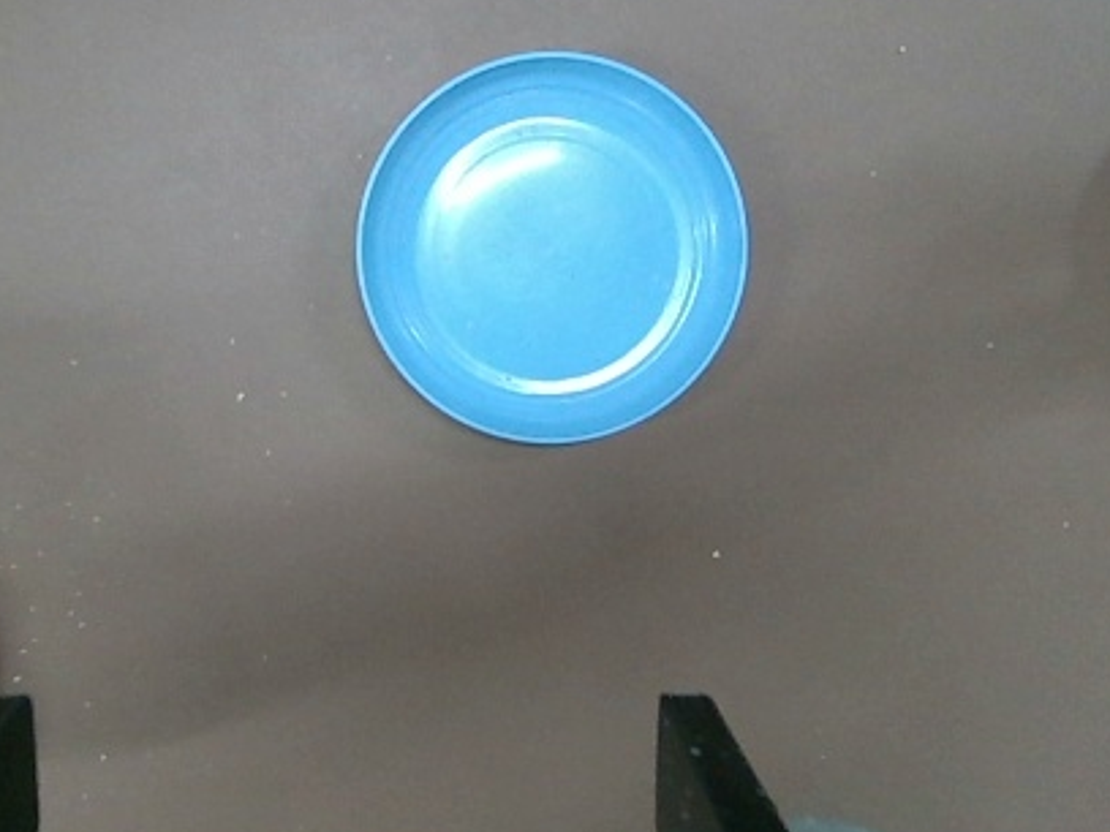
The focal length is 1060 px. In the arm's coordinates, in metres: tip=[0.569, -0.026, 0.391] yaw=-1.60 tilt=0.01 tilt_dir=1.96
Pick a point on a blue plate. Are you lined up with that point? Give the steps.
Blue plate: pixel (550, 213)
Where the gripper would land: (406, 372)
Offset right in the picture ≈ 0.076 m
Offset up in the picture ≈ 0.079 m
Picture right, in the arm's axes = (cos(yaw), sin(yaw)) = (cos(-1.60), sin(-1.60)) = (-0.029, -1.000)
Picture up, in the arm's axes = (-sin(yaw), cos(yaw)) = (1.000, -0.029)
Move = offset right × picture right + offset up × picture up = 0.076 × (-0.029, -1.000) + 0.079 × (1.000, -0.029) = (0.077, -0.078) m
Target = tip + move = (0.569, -0.026) + (0.077, -0.078) = (0.646, -0.104) m
Distance to move = √(0.077² + (-0.078)²) = 0.110 m
Lined up (within 0.02 m)? 0.110 ≥ 0.02, so no
